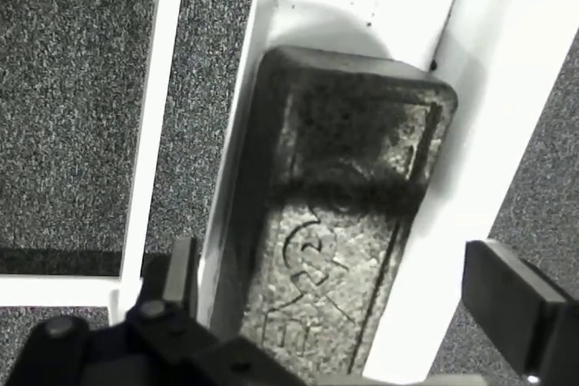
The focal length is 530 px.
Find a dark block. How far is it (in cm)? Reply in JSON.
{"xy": [351, 113], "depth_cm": 13.8}
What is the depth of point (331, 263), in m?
0.158
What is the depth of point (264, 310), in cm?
16.0
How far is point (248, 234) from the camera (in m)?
0.154
